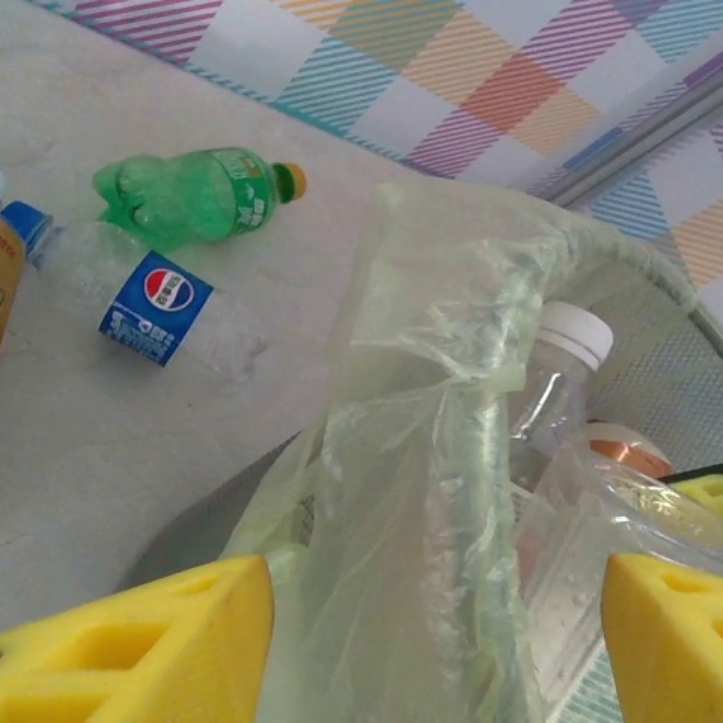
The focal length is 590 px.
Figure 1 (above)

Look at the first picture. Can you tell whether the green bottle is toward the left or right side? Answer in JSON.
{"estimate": "left"}
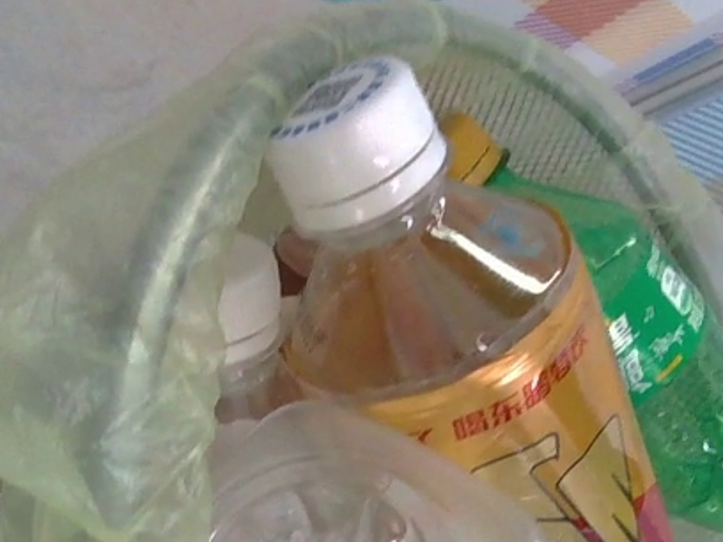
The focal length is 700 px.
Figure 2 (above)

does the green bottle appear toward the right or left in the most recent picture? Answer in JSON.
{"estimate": "right"}
